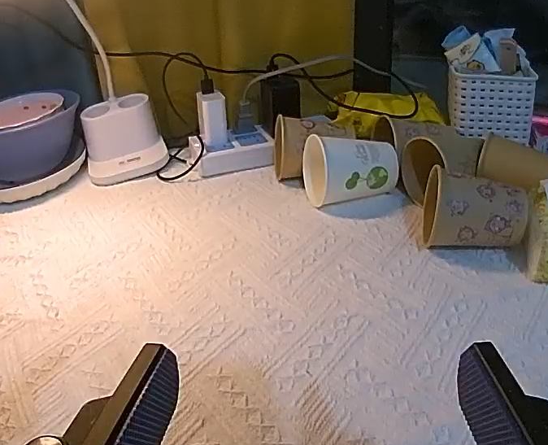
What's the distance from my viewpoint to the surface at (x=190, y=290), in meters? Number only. 0.408
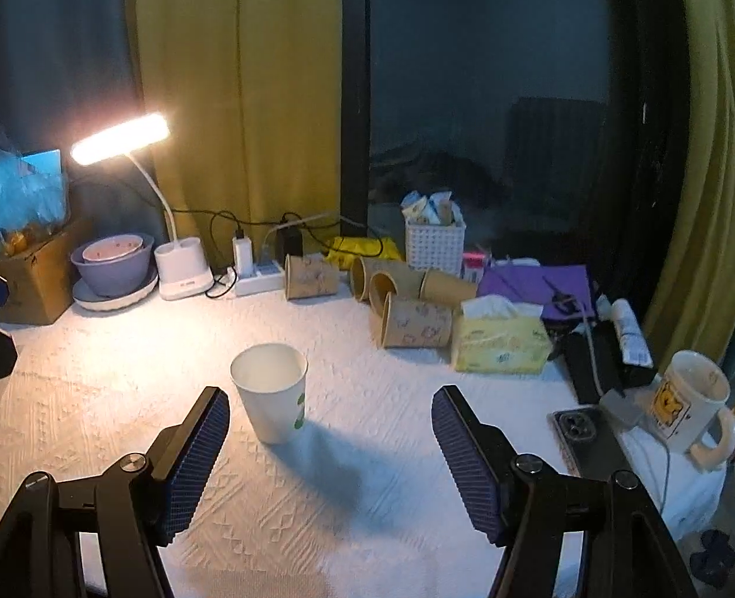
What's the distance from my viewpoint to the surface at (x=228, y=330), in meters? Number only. 0.498
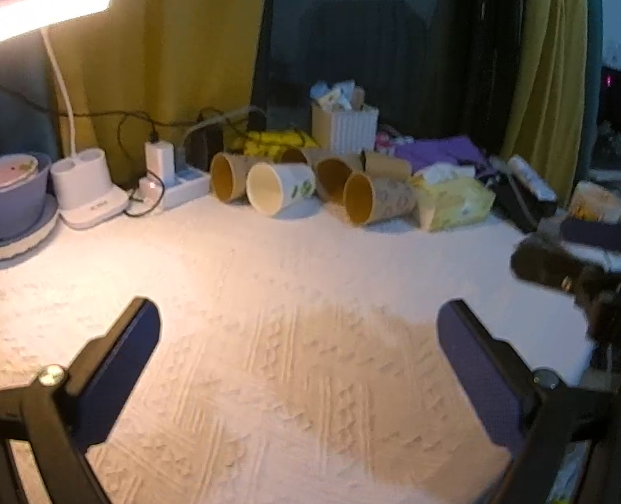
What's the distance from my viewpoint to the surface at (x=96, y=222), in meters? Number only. 0.423
